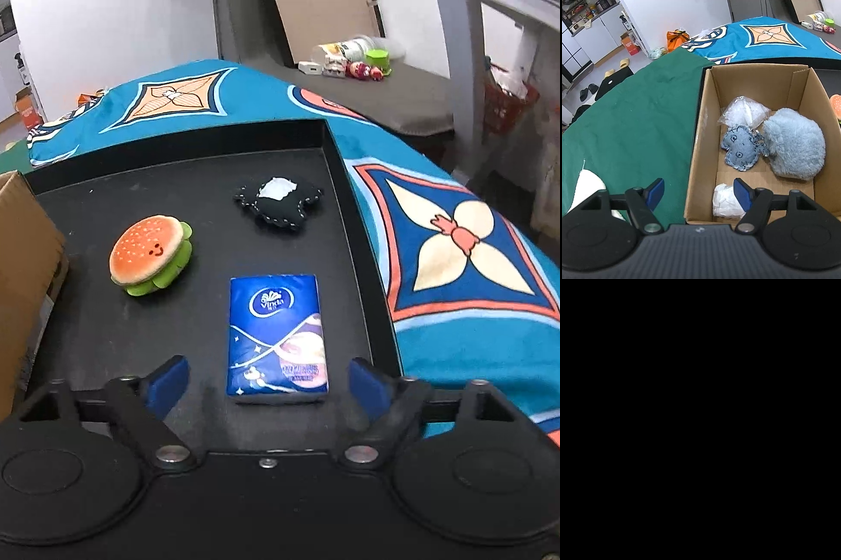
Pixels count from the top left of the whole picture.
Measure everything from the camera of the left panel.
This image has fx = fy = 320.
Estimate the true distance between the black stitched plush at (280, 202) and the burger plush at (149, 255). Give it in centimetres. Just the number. 9.7
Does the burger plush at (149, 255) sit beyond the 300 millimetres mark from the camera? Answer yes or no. no
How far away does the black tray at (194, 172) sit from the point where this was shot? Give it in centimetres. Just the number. 27.6
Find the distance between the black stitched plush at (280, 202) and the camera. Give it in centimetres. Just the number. 22.2
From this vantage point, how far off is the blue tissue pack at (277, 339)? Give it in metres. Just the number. 0.135
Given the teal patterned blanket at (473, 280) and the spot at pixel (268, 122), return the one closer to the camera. teal patterned blanket at (473, 280)
